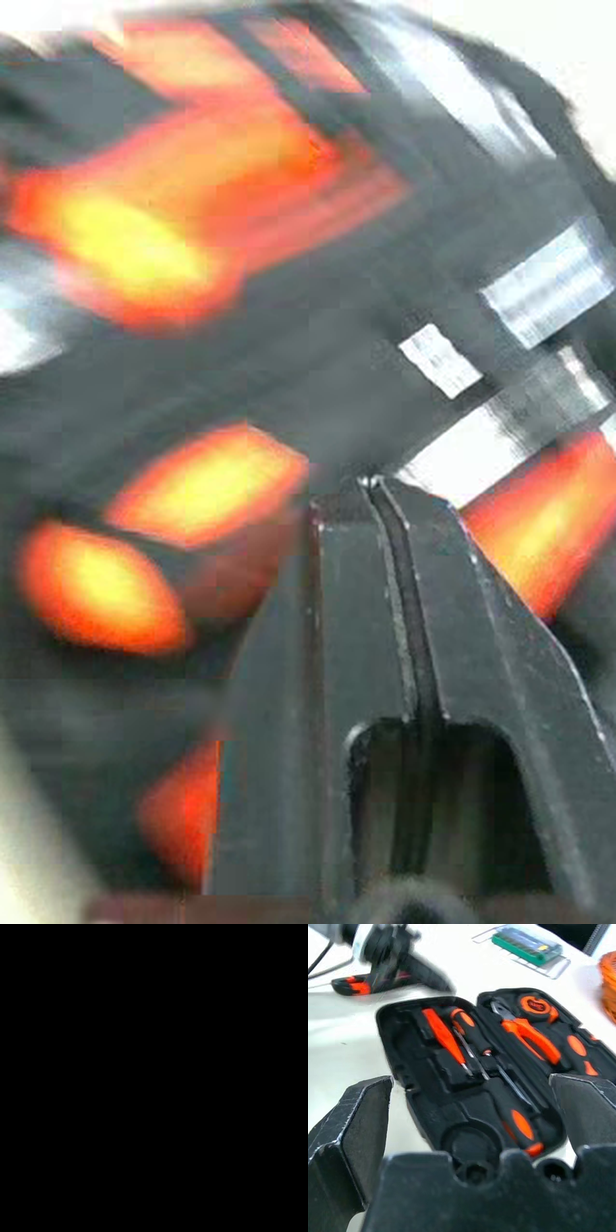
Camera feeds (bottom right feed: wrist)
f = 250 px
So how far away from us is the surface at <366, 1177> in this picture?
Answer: 0.07 meters
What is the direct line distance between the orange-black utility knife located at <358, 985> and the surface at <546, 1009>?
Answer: 0.26 meters
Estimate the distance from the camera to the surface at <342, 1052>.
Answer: 0.27 meters
